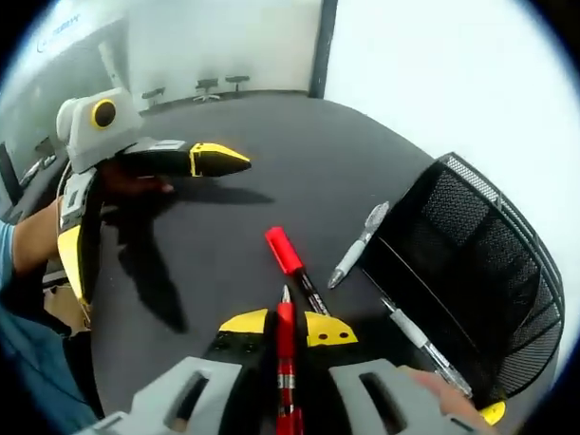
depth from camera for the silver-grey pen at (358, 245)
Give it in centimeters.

17.3 centimeters

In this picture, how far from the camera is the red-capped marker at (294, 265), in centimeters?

15.0 centimeters

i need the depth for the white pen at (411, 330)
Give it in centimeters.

11.5 centimeters

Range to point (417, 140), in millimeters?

454 millimeters

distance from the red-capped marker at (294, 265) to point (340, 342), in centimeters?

8.1 centimeters

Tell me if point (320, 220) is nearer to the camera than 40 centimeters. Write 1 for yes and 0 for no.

1

